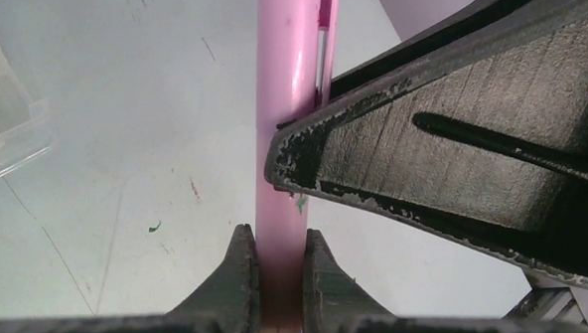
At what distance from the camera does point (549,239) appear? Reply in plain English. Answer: The camera is separated from point (549,239) by 10.1 cm.
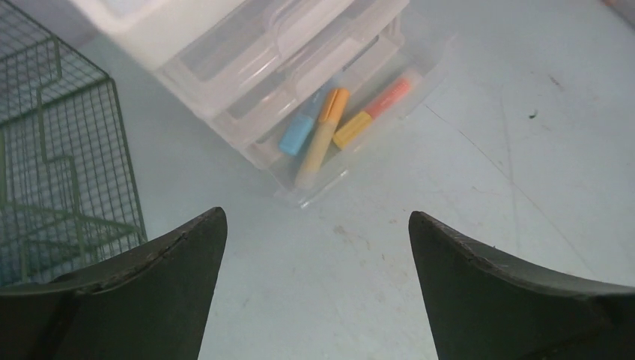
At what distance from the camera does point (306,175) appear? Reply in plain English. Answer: The camera is separated from point (306,175) by 35.5 cm.
